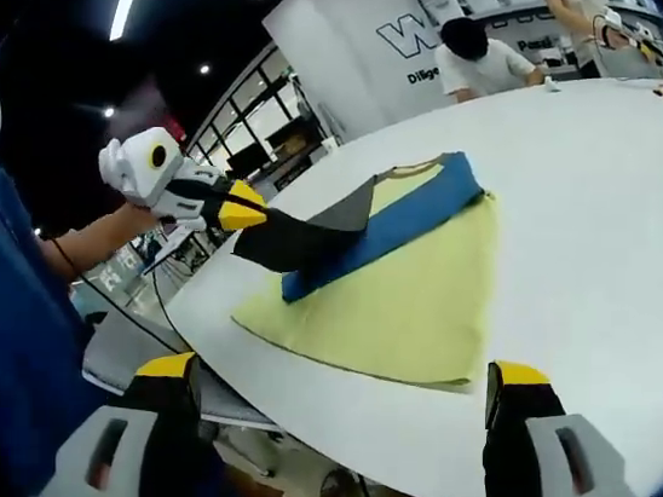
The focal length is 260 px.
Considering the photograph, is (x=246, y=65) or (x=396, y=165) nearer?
(x=396, y=165)

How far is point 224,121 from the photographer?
4377 millimetres

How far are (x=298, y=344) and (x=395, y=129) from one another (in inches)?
39.75

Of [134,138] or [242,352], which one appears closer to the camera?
[134,138]

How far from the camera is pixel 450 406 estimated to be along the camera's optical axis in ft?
0.45

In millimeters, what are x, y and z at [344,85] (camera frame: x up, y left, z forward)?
(1757, -133, 2357)

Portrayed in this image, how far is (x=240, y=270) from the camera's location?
0.58m

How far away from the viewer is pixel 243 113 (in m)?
4.03

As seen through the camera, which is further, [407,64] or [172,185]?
[407,64]

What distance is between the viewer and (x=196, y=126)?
4.51 meters

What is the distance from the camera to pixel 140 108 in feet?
2.26

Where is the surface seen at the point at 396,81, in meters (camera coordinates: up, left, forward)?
(1.786, -0.688, 2.260)

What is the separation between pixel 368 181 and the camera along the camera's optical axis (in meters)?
0.56

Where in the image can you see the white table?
(611, 258)

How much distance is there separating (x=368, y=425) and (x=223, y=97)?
16.880 ft

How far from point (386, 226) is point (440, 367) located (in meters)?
0.24

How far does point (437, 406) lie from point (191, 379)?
0.15 meters

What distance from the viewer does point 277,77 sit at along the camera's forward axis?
3.31 meters
